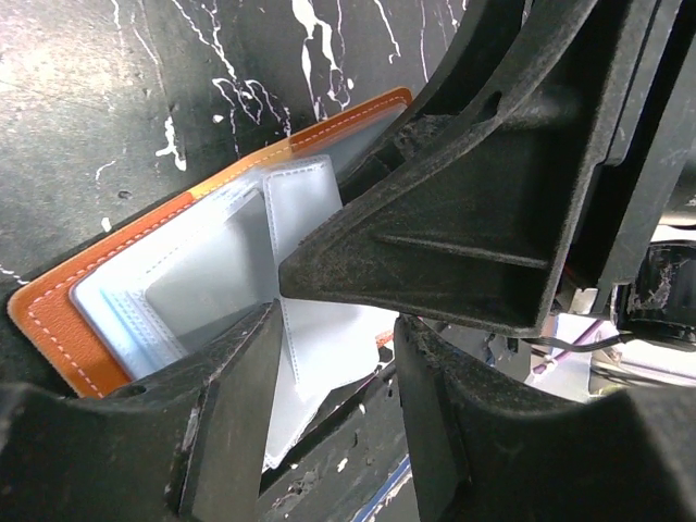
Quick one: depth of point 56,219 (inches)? That's 4.3in.
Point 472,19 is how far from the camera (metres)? It's 0.139m away.
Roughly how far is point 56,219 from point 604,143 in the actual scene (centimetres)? The distance is about 13.5cm.
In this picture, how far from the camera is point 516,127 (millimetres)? Somewhere near 101mm.
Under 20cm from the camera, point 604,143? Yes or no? Yes.
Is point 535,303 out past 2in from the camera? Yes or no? Yes.
